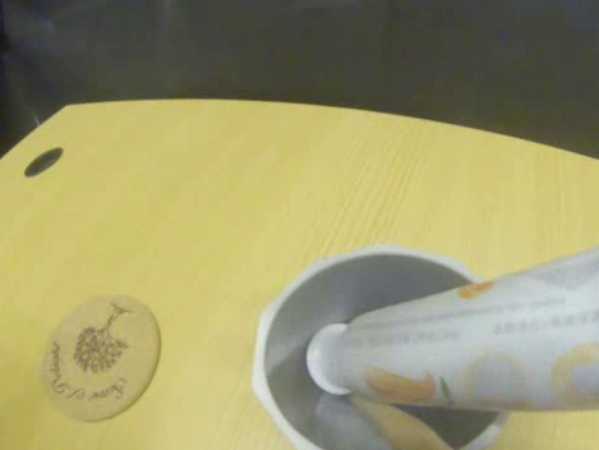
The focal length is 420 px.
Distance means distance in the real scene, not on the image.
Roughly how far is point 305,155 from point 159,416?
254 mm

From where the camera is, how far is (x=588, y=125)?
326 mm

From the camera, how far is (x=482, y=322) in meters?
0.078

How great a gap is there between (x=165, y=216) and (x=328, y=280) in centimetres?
21.6

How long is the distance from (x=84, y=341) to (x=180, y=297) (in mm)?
75

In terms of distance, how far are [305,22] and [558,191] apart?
1.081 ft

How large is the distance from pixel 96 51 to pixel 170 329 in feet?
1.830

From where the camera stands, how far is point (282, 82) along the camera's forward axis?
0.474 meters

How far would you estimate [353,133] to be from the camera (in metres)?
0.373

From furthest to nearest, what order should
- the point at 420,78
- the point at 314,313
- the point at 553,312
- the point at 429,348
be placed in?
the point at 420,78 > the point at 314,313 > the point at 429,348 > the point at 553,312

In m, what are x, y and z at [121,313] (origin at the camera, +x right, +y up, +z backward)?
(-0.118, -0.059, -0.245)

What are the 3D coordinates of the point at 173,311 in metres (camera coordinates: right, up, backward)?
(-0.081, -0.057, -0.244)

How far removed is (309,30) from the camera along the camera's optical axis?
413 millimetres

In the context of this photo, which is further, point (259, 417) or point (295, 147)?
point (295, 147)

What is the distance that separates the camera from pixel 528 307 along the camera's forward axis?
0.070 meters

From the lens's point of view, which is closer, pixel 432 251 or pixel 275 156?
pixel 432 251

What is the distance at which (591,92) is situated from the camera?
30.3 cm

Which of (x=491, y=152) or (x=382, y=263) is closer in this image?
(x=382, y=263)

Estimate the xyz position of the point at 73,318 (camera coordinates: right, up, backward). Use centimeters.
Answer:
(-16.1, -6.3, -24.8)

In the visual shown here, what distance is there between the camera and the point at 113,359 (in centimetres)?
21.9

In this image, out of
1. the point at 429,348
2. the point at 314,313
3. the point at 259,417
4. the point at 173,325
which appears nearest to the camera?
the point at 429,348

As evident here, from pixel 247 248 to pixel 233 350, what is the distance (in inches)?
3.29

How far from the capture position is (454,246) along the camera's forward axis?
25.3 centimetres
